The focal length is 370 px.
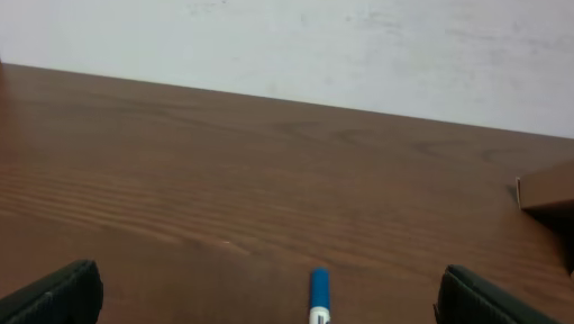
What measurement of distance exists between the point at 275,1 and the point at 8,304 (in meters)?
0.541

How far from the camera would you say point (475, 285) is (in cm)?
8.4

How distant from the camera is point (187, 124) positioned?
513 mm

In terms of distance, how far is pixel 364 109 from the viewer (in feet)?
2.023

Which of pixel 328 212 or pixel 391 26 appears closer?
pixel 328 212

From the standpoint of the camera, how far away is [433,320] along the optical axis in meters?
0.290

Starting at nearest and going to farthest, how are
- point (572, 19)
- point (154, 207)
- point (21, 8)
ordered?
point (154, 207), point (572, 19), point (21, 8)

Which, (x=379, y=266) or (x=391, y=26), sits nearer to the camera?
(x=379, y=266)

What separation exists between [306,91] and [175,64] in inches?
8.84

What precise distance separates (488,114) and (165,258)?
21.39 inches

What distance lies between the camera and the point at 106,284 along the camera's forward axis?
278mm

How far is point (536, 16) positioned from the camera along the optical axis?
0.518m

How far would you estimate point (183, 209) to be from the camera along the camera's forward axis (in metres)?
0.363

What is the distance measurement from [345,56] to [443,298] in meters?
0.517

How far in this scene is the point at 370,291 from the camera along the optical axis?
0.305 meters

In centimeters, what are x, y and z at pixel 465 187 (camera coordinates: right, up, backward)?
(21.8, -3.1, -45.8)

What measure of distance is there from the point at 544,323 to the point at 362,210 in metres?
0.330

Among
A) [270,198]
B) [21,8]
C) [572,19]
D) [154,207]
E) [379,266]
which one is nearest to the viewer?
[379,266]

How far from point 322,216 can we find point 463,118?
0.364m

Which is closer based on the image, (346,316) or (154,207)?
(346,316)

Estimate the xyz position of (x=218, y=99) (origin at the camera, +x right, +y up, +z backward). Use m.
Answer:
(-0.114, 0.103, -0.594)

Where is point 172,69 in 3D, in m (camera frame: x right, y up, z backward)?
(-0.196, 0.158, -0.608)

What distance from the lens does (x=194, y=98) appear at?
23.17 inches
